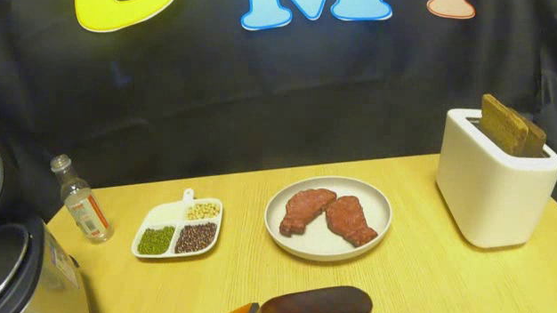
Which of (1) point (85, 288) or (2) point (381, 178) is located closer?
(1) point (85, 288)

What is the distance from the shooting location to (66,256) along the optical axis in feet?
1.063

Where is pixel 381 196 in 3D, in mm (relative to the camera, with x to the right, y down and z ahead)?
(173, 72, 454)

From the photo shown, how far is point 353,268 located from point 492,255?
0.710 feet

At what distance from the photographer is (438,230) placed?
1.257 feet

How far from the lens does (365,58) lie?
0.638 m

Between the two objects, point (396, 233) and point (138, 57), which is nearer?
point (396, 233)

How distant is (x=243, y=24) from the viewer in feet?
1.898

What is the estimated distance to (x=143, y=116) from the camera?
650 mm

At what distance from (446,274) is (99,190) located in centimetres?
86.2

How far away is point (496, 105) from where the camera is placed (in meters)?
0.310

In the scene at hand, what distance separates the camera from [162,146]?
68.8 centimetres

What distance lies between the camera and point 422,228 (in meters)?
0.395

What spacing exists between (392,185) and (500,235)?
0.247 metres

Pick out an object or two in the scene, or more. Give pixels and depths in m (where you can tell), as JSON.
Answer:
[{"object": "white toaster", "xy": [495, 182], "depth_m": 0.282}, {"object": "round wooden table", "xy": [419, 289], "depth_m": 0.293}, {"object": "cooker", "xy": [15, 302]}, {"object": "small bottle", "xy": [81, 200], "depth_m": 0.444}]

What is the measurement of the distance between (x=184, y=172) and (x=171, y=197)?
12.4 centimetres

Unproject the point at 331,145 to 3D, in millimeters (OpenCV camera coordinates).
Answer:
(136, -34, 727)

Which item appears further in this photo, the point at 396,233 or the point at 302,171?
the point at 302,171
